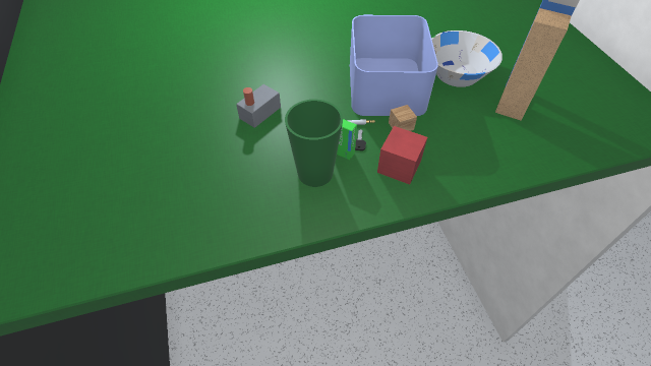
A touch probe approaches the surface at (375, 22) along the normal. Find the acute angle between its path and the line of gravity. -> 90°
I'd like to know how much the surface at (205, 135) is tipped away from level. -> 0°
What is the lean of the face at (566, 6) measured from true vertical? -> 12°
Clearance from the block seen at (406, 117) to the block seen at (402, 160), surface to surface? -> 3.3 cm
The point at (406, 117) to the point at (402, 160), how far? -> 9.9 cm
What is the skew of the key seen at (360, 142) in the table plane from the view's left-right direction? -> 83°
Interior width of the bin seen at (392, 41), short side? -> 11.9 cm
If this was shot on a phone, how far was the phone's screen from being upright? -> 52°
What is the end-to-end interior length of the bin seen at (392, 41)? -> 14.8 cm
